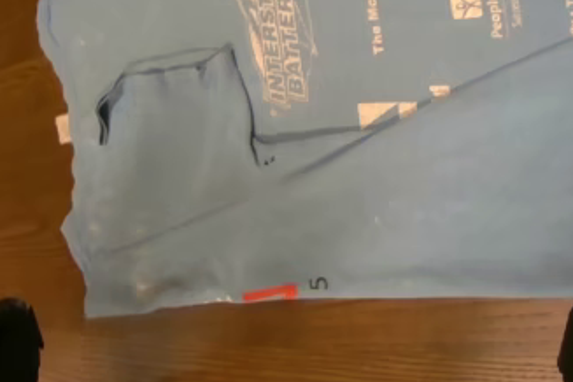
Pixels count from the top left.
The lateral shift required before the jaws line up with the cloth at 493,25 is 0.110 m right.
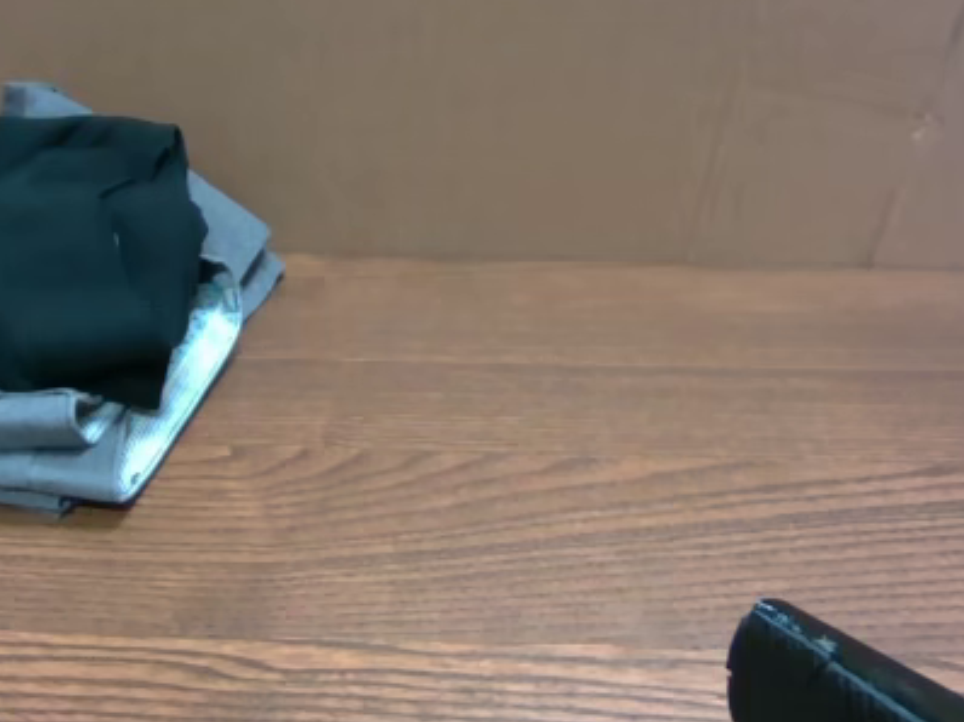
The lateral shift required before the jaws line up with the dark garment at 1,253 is 0.175 m left.
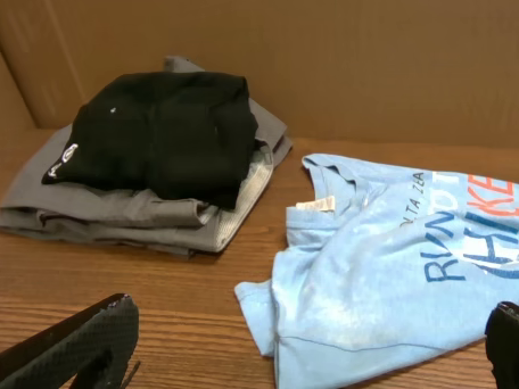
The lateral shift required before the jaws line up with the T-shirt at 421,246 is 0.102 m right.
